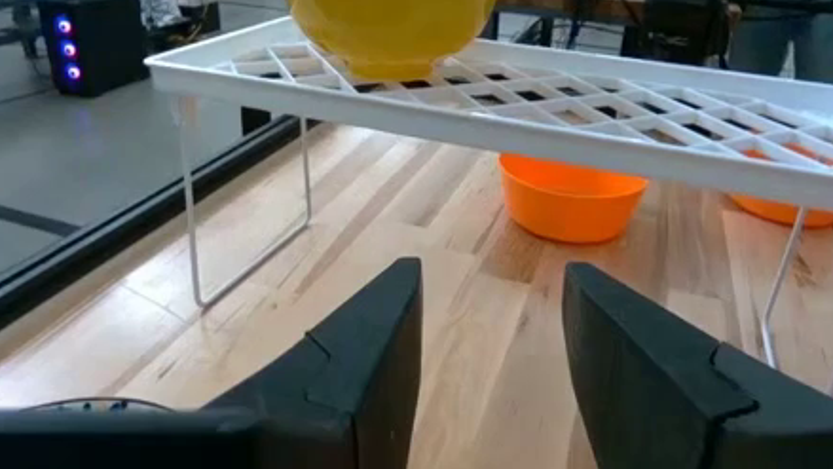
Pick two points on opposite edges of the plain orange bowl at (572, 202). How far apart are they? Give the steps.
Real span ≈ 9.6 cm
Edges: (504, 191), (631, 215)
Span in pixels = √((631 - 504)² + (215 - 191)²) = 129 px
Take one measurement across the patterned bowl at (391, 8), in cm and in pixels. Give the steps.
Real span ≈ 9.8 cm
Edges: (291, 15), (488, 15)
Span in pixels = 488 - 291 = 197 px
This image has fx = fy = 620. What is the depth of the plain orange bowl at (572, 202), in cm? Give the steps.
Depth = focal length · real span / span in pixels = 620 · 9.6 / 129 = 46.1 cm
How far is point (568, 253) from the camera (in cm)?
45.4
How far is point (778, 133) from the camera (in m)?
0.284
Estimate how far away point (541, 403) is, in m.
0.321
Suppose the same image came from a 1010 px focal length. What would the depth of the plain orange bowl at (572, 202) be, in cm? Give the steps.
Depth = focal length · real span / span in pixels = 1010 · 9.6 / 129 = 75.2 cm
